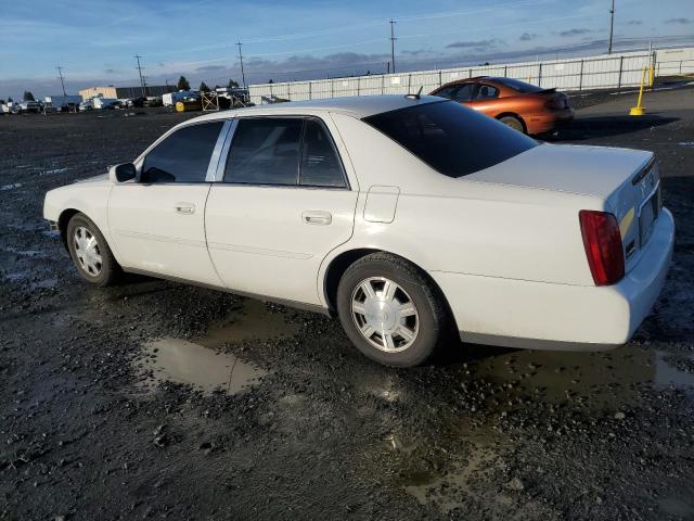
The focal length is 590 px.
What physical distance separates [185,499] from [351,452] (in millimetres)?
788

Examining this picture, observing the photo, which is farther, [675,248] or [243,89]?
[243,89]

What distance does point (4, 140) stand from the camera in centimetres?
2644

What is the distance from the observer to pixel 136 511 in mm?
2535

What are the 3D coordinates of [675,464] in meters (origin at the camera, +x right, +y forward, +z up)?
(1.44, 2.57, -0.89)

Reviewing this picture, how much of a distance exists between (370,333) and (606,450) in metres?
1.46

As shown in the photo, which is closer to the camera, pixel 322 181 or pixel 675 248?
pixel 322 181

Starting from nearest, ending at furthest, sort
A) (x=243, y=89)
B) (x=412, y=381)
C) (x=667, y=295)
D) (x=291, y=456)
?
(x=291, y=456)
(x=412, y=381)
(x=667, y=295)
(x=243, y=89)

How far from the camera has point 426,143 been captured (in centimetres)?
362

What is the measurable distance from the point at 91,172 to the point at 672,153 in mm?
11929

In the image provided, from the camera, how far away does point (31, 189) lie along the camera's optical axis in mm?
11492

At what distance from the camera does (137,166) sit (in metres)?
4.90

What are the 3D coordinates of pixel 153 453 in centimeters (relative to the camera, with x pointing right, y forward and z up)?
(-98, 295, -97)

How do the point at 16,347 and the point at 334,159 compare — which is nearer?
the point at 334,159

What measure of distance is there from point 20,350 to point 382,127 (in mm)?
3085

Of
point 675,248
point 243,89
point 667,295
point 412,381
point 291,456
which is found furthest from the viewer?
point 243,89

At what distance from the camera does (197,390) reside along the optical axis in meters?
3.56

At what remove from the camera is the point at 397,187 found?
3.34m

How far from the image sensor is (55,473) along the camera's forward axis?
2.84 metres

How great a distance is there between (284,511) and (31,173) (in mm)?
13955

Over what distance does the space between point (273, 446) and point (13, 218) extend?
769 centimetres

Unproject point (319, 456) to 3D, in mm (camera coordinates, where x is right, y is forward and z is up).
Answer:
(-134, 2830, -947)

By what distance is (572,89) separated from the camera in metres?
34.6
